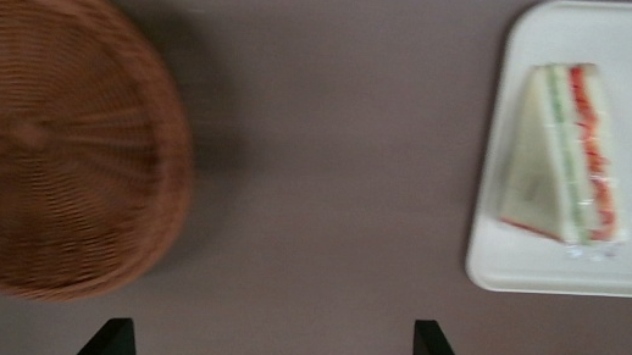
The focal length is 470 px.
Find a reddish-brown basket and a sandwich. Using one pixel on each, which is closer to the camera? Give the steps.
Reddish-brown basket: at (35, 120), depth ≈ 40.1 cm
Sandwich: at (564, 172), depth ≈ 33.2 cm
Depths: 33.2 < 40.1
Answer: sandwich
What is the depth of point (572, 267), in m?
0.45
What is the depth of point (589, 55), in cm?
37.6
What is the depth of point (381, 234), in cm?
44.9
